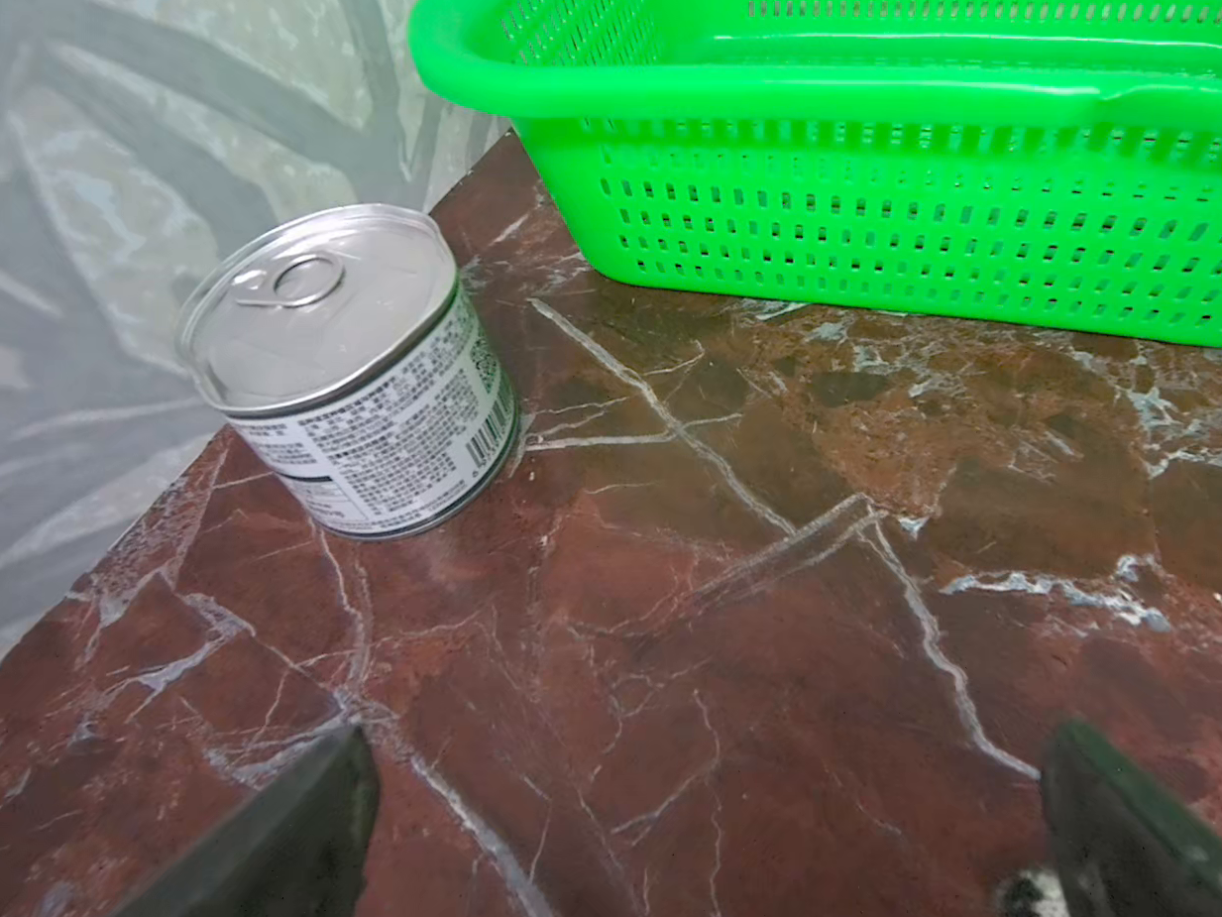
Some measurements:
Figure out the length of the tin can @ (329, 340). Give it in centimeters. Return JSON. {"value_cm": 9.7}
